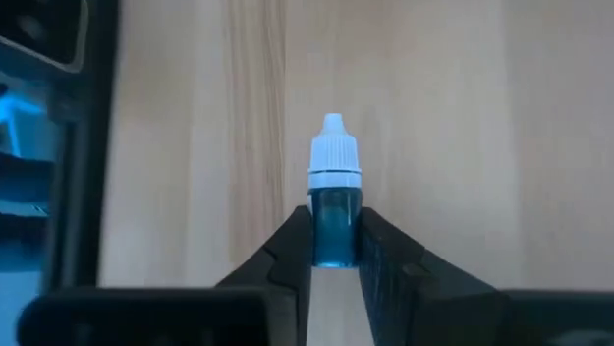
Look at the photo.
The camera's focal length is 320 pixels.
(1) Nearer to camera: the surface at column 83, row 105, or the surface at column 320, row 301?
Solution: The surface at column 320, row 301 is closer.
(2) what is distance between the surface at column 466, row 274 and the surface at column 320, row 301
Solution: About 8.1 cm, straight-line.
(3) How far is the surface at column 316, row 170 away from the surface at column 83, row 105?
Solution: About 13.6 cm apart.
